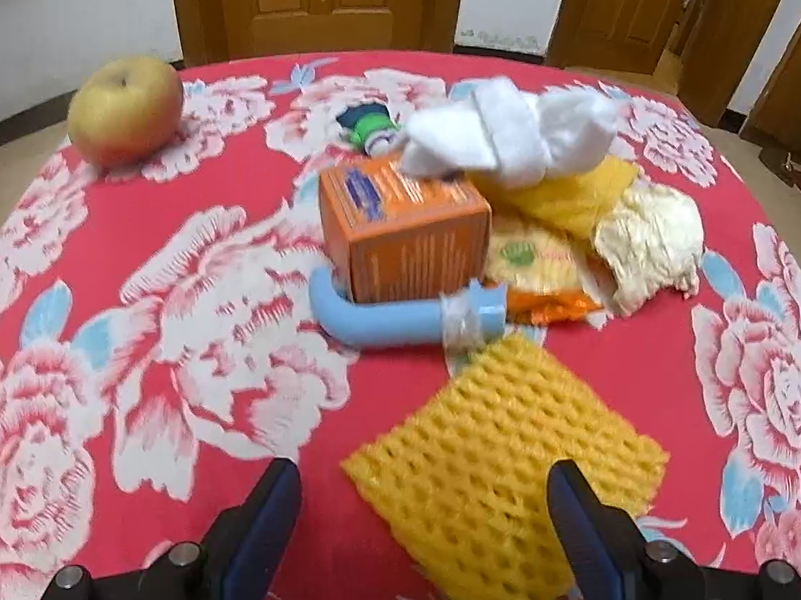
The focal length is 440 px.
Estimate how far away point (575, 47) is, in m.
1.51
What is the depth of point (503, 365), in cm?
14.7
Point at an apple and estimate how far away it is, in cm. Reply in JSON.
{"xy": [123, 114], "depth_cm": 16.3}
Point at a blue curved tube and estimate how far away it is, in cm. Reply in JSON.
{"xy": [416, 320], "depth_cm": 14.2}
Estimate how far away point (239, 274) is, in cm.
16.9
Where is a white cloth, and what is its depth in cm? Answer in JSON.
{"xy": [518, 136], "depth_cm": 13.2}
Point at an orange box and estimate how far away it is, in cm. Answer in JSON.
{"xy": [400, 236], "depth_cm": 12.8}
